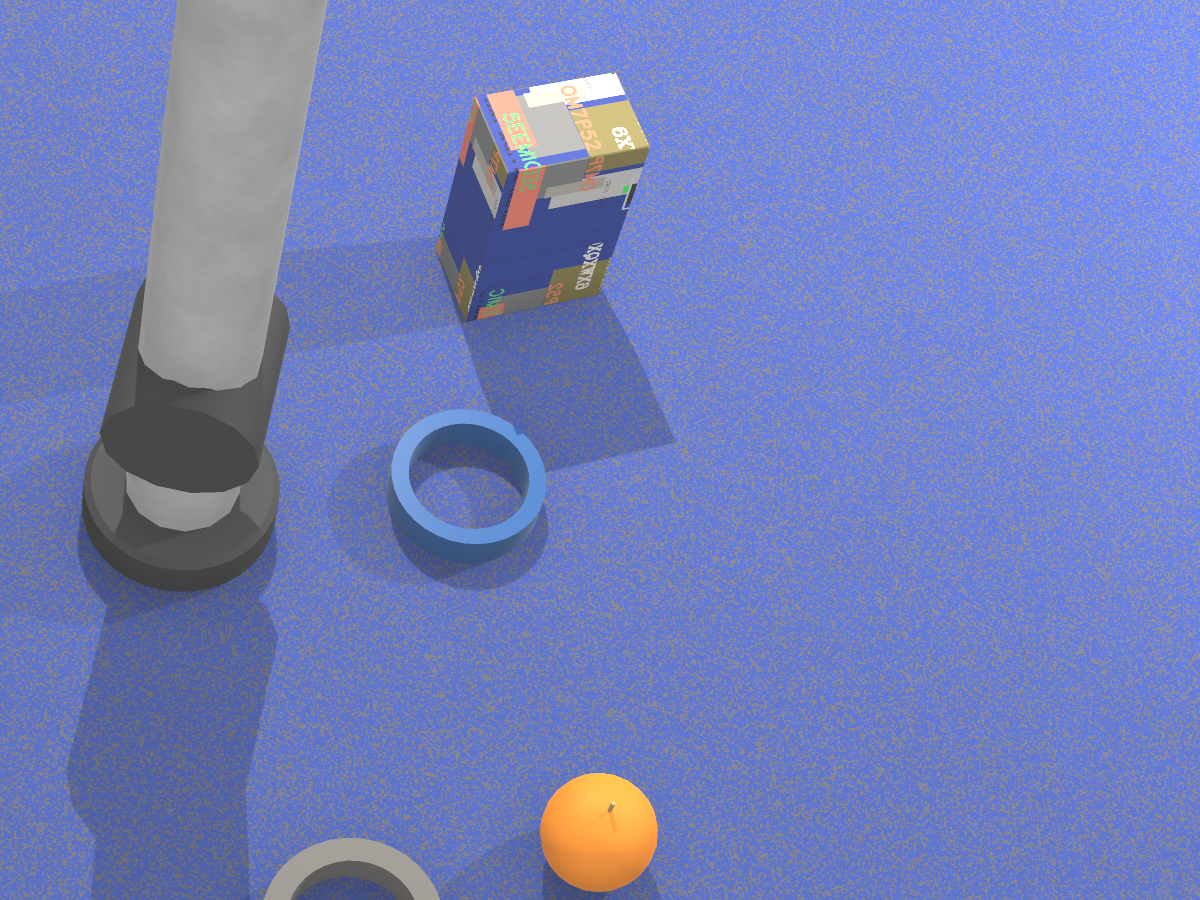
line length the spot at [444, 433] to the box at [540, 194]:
16 centimetres.
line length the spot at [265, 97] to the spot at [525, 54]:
65 centimetres.
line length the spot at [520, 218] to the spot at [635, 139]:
9 centimetres.
